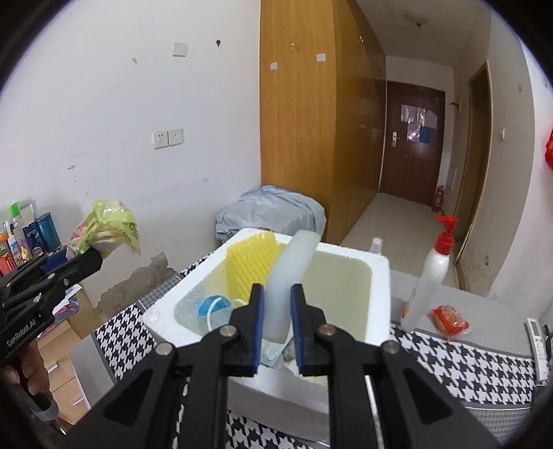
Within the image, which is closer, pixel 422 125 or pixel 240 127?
pixel 240 127

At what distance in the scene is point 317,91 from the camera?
1.10 m

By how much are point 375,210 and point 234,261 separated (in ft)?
9.55

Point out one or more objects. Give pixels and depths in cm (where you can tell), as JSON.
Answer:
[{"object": "red snack packet", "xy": [449, 319], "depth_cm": 26.1}, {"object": "yellow ridged sponge", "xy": [251, 263], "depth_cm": 20.9}, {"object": "pale translucent foam strip", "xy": [292, 273]}, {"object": "remote", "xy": [537, 338]}, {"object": "blue face mask", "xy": [214, 307], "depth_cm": 17.3}, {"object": "foam box", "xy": [346, 256], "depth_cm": 21.3}]

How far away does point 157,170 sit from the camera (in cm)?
93.2

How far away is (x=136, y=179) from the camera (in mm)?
849

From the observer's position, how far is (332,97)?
1070 mm

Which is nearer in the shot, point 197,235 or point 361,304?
point 361,304

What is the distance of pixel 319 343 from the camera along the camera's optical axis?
7.1cm

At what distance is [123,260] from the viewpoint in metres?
0.90

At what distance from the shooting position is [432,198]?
288.7cm

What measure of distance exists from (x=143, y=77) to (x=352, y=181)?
69.62 inches

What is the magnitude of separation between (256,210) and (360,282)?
116.2 cm

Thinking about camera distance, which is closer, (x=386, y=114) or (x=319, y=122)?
(x=319, y=122)

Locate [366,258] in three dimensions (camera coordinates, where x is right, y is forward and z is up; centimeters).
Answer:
(9.5, 20.8, -2.5)

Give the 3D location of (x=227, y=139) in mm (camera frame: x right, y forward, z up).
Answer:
(-317, 1246, 621)

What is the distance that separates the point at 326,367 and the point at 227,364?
34 millimetres

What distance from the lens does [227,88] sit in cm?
108.5
